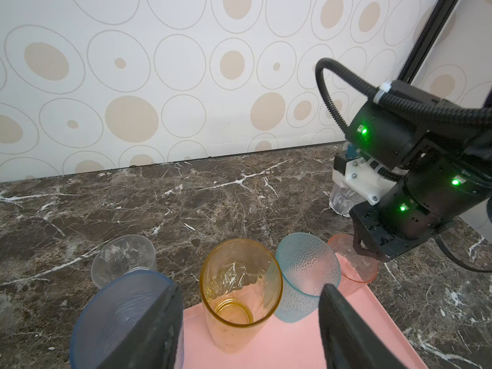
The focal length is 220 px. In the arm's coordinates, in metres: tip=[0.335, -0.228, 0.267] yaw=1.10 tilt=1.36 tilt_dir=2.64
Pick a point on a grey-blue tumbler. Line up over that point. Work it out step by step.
Grey-blue tumbler: pixel (122, 316)
Going straight down, the gripper lands: below the picture
Offset right in the picture: about -0.097 m
Offset up in the picture: about 0.040 m
Picture right, in the arm's axes = (cos(yaw), sin(yaw)) = (cos(1.10), sin(1.10)) = (0.454, 0.891)
Picture up, in the arm's axes = (-sin(yaw), cos(yaw)) = (-0.891, 0.454)
Move = offset right * picture right + offset up * picture up = -0.097 * (0.454, 0.891) + 0.040 * (-0.891, 0.454) = (-0.080, -0.068) m
New position = tip + move = (0.335, -0.228) + (-0.080, -0.068) = (0.255, -0.296) m
Length of the move = sqrt((-0.080)^2 + (-0.068)^2) = 0.105 m
Lined up before the move (within 0.02 m)? 0.105 >= 0.02, so no
